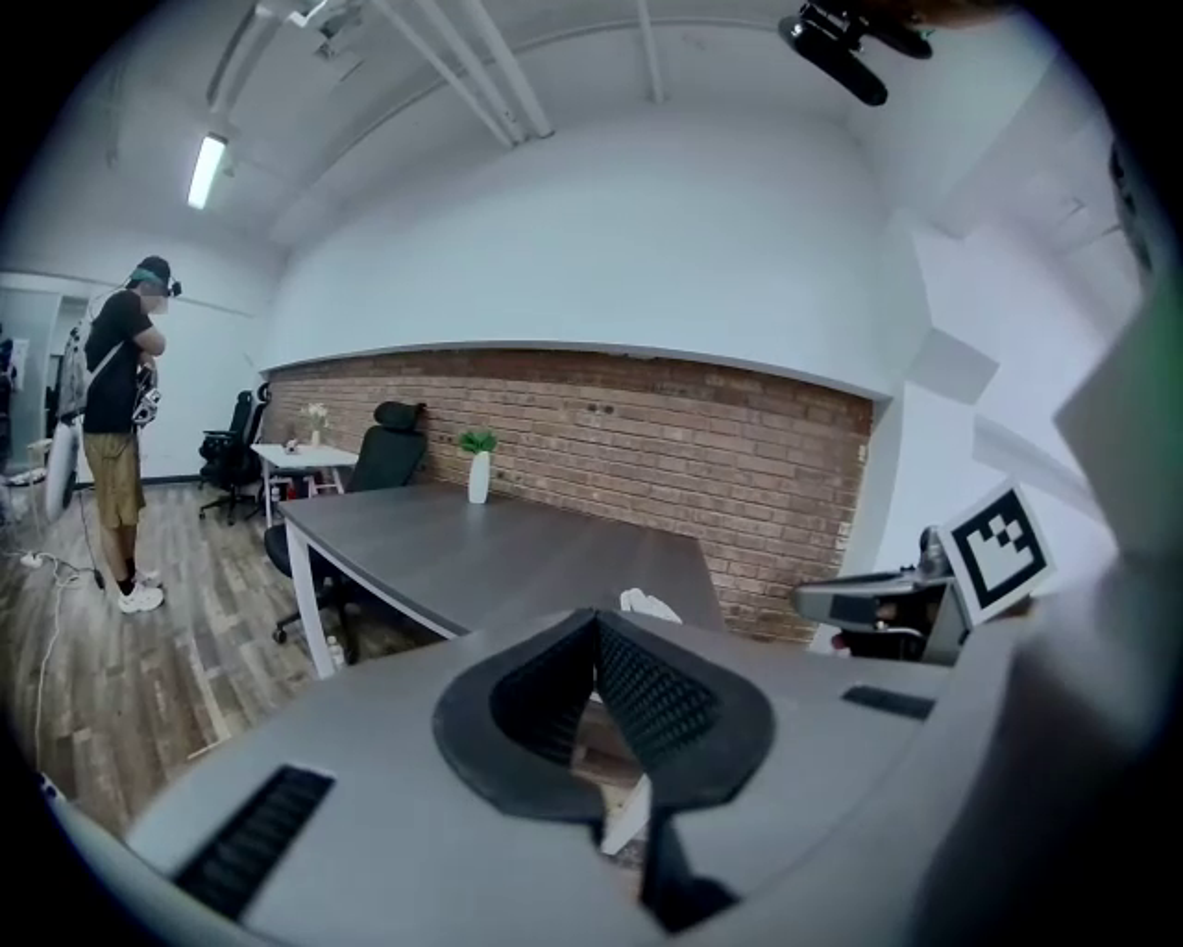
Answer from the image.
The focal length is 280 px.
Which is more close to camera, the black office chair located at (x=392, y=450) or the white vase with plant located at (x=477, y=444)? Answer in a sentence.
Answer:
The nearer to the camera, of the black office chair located at (x=392, y=450) and the white vase with plant located at (x=477, y=444), is the white vase with plant.
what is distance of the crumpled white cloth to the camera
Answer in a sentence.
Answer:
The z-distance from the camera to the crumpled white cloth is 46.2 cm.
